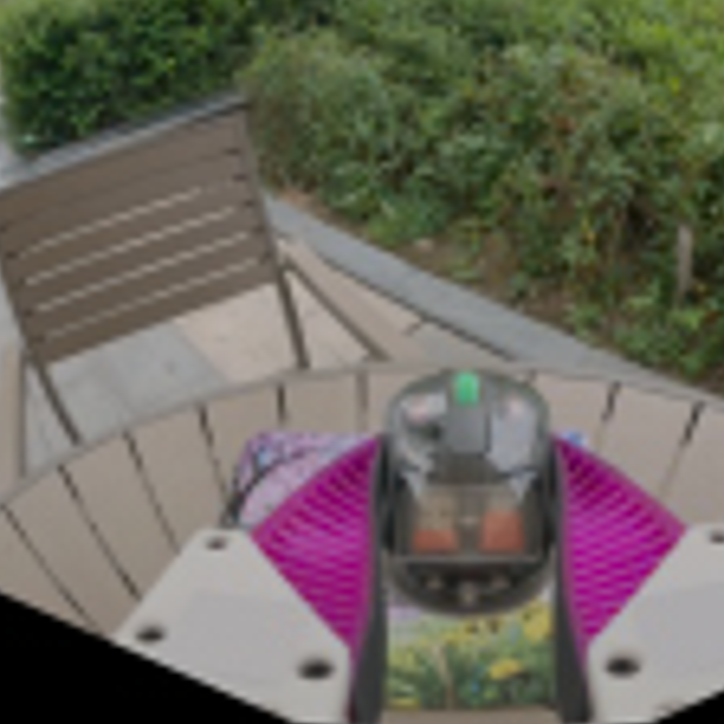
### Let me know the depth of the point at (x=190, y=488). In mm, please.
434 millimetres

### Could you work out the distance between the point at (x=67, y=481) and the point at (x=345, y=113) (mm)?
2121 millimetres

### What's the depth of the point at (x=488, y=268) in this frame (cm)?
197.4 centimetres

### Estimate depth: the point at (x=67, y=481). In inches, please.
17.3 inches

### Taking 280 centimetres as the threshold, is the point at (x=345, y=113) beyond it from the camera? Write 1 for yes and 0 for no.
0

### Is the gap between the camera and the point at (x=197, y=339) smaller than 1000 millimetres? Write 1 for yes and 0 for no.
0

